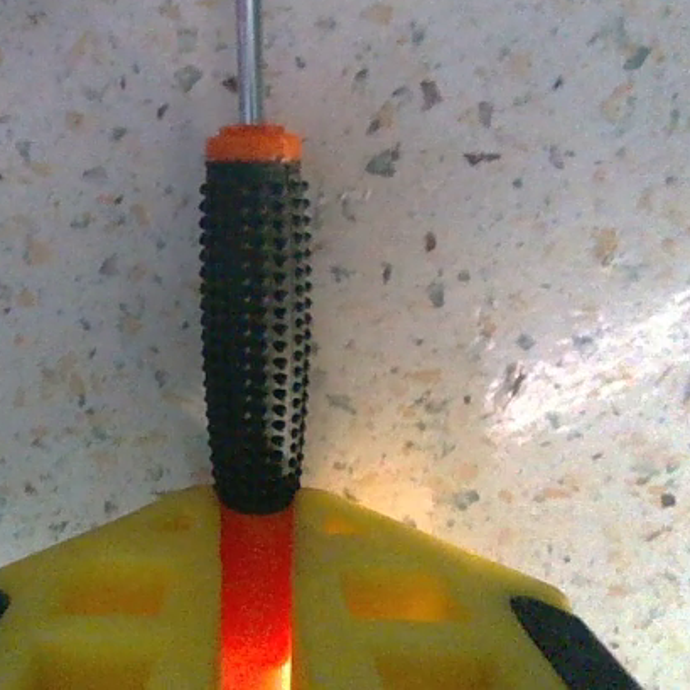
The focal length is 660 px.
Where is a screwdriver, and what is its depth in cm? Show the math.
Pixel: (257, 302)
Endpoints: (203, 285), (309, 285)
Apparent size = 309 - 203 = 106 px
Real size ~ 1.2 cm
Distance from the camera = focal length * real size / apparent size = 660 * 1.2 / 106 = 7.5 cm
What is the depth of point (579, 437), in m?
0.088
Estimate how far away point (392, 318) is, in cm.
8.6
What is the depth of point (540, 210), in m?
0.082
